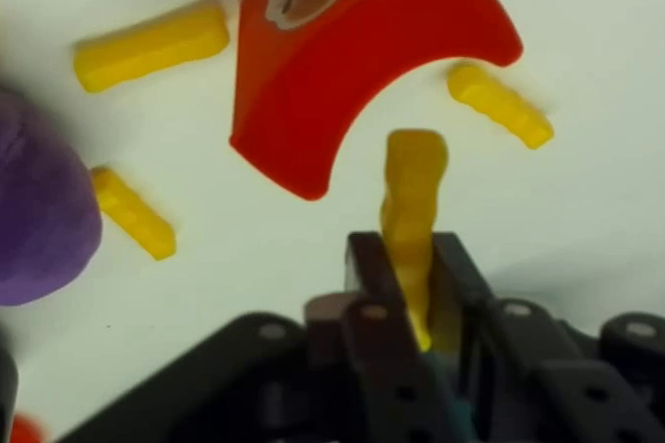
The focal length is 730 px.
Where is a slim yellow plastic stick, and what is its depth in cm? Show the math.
Position in the image: (416, 146)
Endpoints: (382, 236), (431, 240)
Apparent size = sqrt((431 - 382)^2 + (240 - 236)^2) = 49 px
Real size: about 1.1 cm
Depth = focal length * real size / apparent size = 730 * 1.1 / 49 = 16.4 cm
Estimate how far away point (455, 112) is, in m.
0.296
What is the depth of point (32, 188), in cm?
23.8
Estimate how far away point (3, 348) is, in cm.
37.5
